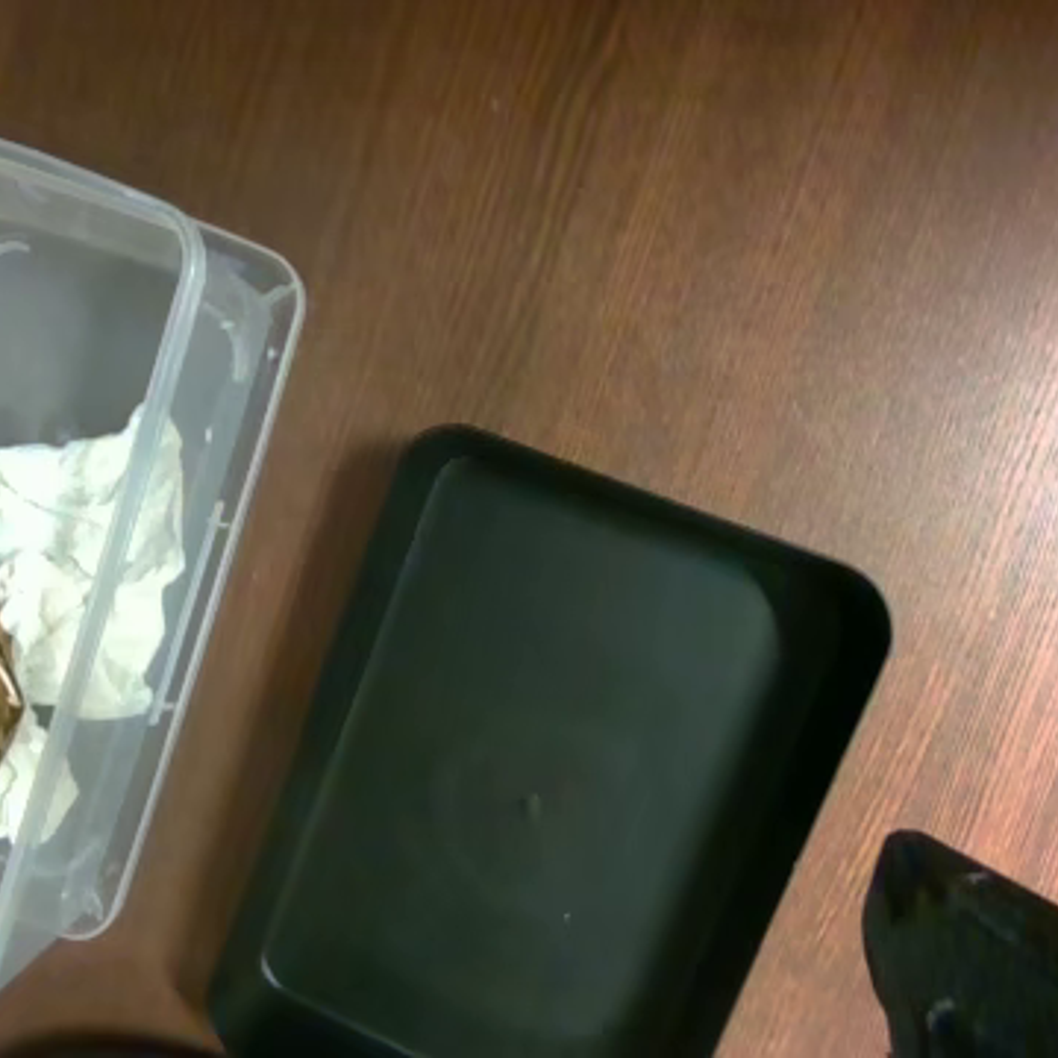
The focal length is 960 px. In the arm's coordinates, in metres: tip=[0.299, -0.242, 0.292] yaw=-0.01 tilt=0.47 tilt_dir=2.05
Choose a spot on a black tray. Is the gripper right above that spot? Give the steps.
Black tray: pixel (601, 671)
Where the gripper would land: (580, 605)
Error right in the image ≈ 0.009 m
Error up in the image ≈ -0.027 m
Image right, in the arm's axes = (cos(yaw), sin(yaw)) = (cos(-0.01), sin(-0.01)) = (1.000, -0.010)
Image up, in the arm's axes = (-sin(yaw), cos(yaw)) = (0.010, 1.000)
Move = error right × image right + error up × image up = 0.009 × (1.000, -0.010) + (-0.027) × (0.010, 1.000) = (0.009, -0.027) m
New position = tip + move = (0.299, -0.242) + (0.009, -0.027) = (0.308, -0.269) m
Length of the move = √(0.009² + (-0.027)²) = 0.028 m
Lined up (within 0.02 m)? 0.028 ≥ 0.02, so no
